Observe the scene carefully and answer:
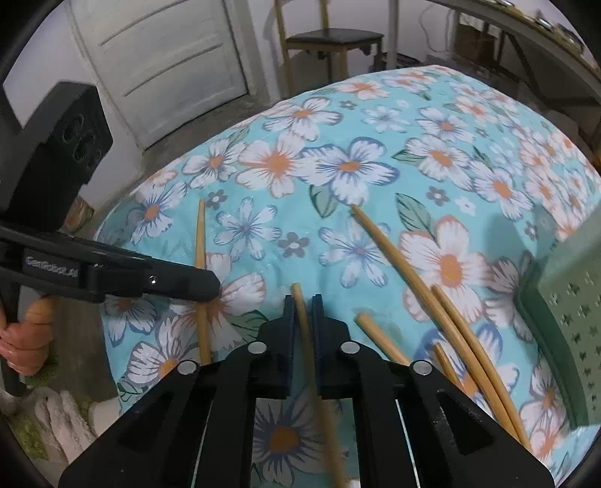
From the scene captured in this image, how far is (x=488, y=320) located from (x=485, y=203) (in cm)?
8.9

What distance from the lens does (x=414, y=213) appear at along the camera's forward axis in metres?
0.139

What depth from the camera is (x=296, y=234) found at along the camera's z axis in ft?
0.462

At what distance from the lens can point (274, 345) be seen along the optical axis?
0.268 feet

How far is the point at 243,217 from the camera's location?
15.1 cm

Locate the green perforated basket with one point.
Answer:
[571, 323]

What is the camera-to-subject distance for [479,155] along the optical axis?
0.160m

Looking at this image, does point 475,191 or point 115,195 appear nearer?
point 475,191

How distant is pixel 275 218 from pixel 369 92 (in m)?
0.193

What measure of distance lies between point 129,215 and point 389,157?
0.236 meters

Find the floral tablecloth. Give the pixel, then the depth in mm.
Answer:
[376, 113], 194 mm

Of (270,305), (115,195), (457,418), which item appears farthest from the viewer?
(115,195)

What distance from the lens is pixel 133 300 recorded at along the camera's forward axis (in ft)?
0.423

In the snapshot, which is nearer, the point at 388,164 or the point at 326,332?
the point at 326,332

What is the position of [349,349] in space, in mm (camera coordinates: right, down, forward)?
(15, 37, 76)

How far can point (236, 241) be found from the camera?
0.143m

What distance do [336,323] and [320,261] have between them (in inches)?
1.73

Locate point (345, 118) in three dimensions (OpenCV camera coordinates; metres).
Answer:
(0.036, -0.121, 0.191)

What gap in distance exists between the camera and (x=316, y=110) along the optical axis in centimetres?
19.8
